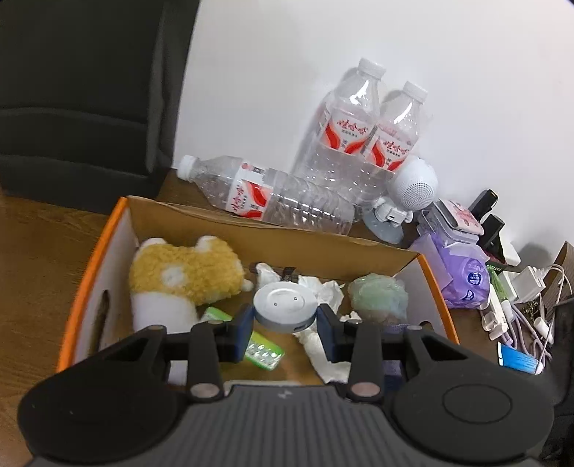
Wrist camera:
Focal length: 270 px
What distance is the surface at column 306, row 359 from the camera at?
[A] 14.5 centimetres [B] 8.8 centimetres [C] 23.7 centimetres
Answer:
[C] 23.7 centimetres
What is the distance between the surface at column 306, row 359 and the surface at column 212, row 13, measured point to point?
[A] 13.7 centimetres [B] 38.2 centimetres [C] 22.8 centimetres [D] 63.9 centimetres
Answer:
[B] 38.2 centimetres
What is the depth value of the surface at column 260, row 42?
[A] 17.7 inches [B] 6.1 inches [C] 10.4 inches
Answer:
[C] 10.4 inches
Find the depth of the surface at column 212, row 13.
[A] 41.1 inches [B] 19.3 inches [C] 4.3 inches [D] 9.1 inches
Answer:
[D] 9.1 inches
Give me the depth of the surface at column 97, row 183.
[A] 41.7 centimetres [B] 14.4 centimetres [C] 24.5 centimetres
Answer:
[C] 24.5 centimetres
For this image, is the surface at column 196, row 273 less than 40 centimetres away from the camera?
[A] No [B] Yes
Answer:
[B] Yes
